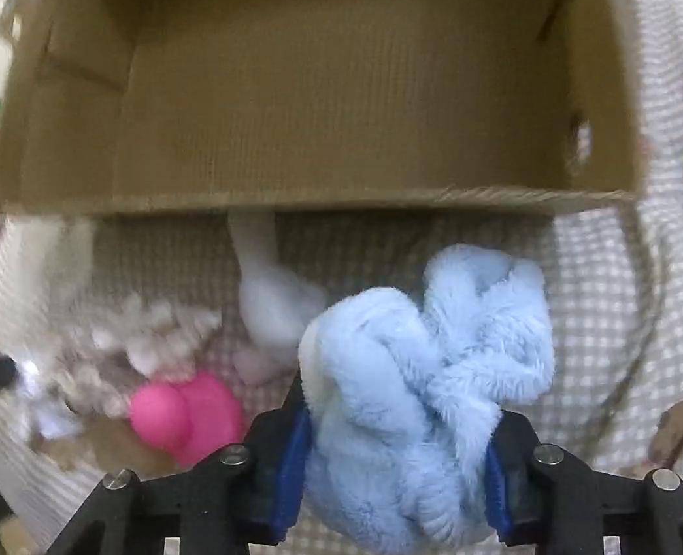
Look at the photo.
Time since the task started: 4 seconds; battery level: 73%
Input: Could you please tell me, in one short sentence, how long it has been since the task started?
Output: It has been 4 seconds since the task started.
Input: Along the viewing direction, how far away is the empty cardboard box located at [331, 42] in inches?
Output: The camera depth at the empty cardboard box located at [331, 42] is 7.4 in.
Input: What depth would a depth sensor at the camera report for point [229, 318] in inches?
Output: The camera depth at point [229, 318] is 6.9 in.
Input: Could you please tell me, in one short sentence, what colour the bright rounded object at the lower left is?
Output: The rounded object at the lower left is bright pink.
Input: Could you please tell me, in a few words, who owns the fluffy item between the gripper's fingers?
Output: Sorry, the photo can't show that.
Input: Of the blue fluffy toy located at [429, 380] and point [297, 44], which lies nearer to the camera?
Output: Of point [297, 44] and the blue fluffy toy located at [429, 380], the one nearer the lens is the blue fluffy toy located at [429, 380].
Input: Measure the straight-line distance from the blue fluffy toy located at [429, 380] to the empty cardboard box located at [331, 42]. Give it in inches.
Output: As the crow flies, the blue fluffy toy located at [429, 380] to the empty cardboard box located at [331, 42] is 7.2 in.
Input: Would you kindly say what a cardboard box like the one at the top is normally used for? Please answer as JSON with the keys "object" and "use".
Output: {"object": "cardboard box", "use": "storing or carrying things"}
